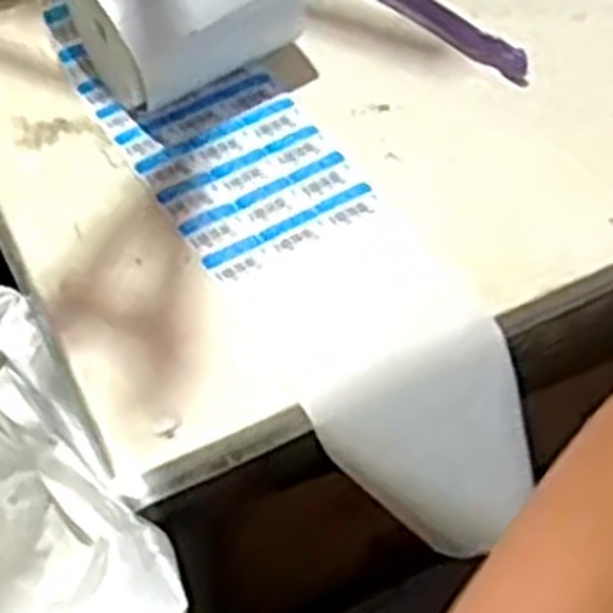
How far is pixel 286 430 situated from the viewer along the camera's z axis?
0.539 m

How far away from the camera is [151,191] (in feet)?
2.045

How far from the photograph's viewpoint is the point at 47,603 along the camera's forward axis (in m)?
0.553

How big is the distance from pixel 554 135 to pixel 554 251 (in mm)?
94

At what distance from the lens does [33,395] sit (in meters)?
0.597

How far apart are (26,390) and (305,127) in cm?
22.0

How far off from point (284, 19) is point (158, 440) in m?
0.254

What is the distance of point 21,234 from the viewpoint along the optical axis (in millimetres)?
608

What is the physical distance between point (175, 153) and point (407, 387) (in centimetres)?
19.5

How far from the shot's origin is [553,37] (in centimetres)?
71.4

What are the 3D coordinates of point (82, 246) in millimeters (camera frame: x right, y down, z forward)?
(-123, -33, 601)

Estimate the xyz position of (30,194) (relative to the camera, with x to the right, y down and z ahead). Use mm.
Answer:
(-158, -63, 620)

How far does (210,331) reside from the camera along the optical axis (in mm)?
570

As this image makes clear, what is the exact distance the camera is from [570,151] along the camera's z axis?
0.658 meters

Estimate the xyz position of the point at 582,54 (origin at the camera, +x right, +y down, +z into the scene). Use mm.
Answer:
(175, -161, 711)

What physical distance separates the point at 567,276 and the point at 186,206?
207 millimetres

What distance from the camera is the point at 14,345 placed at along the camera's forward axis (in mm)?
600

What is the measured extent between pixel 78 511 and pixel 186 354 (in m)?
0.099
